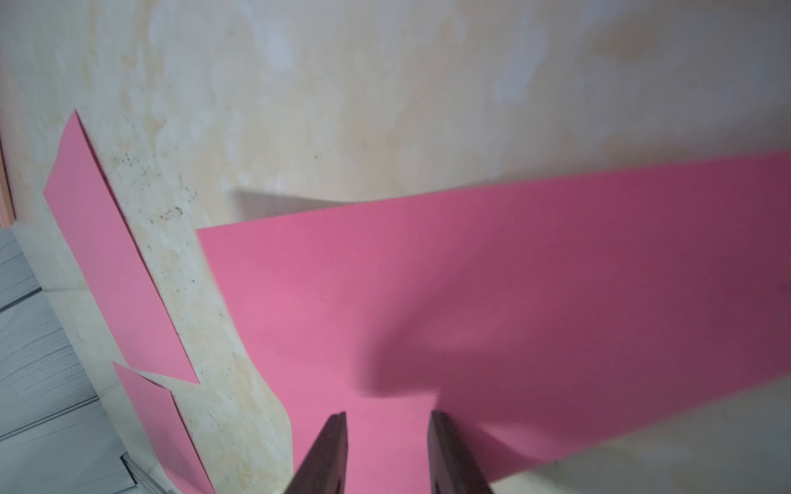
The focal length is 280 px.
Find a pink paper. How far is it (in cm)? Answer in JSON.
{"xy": [564, 309], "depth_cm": 6.4}
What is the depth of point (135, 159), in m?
0.154
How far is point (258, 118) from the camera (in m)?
0.097
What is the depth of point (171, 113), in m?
0.123
